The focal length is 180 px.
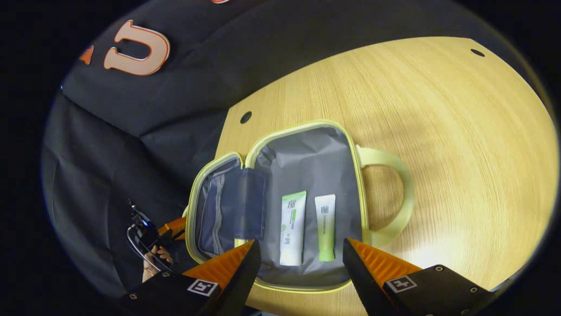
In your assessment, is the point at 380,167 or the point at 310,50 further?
the point at 310,50

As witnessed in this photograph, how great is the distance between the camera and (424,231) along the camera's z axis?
174 millimetres

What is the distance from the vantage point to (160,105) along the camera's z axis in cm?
49.8

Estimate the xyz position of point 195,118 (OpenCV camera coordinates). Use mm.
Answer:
(-350, -187, 649)

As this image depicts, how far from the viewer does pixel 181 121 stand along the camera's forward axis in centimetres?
61.5

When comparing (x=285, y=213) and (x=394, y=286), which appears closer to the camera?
(x=394, y=286)

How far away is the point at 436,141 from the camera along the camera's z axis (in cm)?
21.5

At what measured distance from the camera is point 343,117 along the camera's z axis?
1.196ft

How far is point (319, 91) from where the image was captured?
17.65 inches

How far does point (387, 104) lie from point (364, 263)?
0.349 meters

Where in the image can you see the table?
(464,148)

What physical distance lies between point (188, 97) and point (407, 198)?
0.713 meters

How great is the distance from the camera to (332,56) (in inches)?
19.22

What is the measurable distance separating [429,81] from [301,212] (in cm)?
44.2

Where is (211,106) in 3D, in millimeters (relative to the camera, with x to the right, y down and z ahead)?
(-281, -239, 642)

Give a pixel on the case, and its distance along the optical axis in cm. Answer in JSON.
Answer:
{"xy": [278, 209], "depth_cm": 35.1}

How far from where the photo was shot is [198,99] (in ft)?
1.897

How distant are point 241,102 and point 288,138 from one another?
45.6cm

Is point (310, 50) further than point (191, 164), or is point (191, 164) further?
point (191, 164)
